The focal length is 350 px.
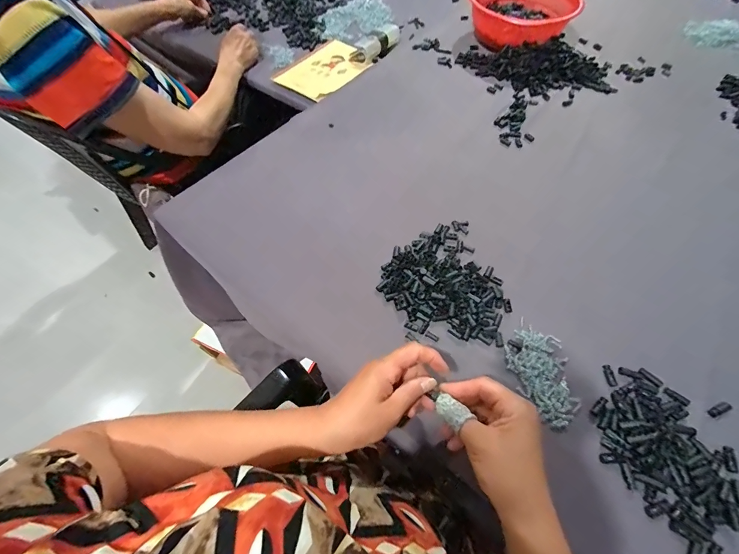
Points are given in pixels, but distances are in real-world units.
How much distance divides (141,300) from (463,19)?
1.225 meters

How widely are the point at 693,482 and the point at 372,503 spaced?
13.07 inches

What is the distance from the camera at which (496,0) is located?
86.0cm

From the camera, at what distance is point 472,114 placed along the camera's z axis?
688 millimetres

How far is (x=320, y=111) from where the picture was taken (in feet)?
2.221

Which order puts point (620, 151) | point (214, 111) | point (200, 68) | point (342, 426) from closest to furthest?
point (342, 426) → point (620, 151) → point (214, 111) → point (200, 68)

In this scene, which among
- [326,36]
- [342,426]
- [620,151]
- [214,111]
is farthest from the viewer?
[326,36]

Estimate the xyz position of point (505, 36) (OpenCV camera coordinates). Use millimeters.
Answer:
(311, -551, 802)

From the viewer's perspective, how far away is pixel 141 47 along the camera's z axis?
34.74 inches

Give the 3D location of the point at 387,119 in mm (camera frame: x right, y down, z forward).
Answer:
(35, -310, 690)

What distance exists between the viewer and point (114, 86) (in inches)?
21.12

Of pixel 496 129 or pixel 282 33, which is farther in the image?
pixel 282 33

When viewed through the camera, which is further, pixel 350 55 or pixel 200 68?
pixel 200 68

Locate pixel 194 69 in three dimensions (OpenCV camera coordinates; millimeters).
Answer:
(-488, -577, 974)

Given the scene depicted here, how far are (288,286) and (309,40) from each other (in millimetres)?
625

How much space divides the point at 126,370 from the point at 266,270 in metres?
0.598

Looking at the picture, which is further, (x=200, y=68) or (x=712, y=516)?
(x=200, y=68)

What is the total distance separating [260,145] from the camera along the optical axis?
2.055 feet

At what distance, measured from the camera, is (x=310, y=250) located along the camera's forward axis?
0.732 m

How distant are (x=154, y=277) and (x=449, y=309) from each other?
1.056 m

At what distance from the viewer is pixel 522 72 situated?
744 millimetres

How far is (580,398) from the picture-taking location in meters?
0.406

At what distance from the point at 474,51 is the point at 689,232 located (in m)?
0.592
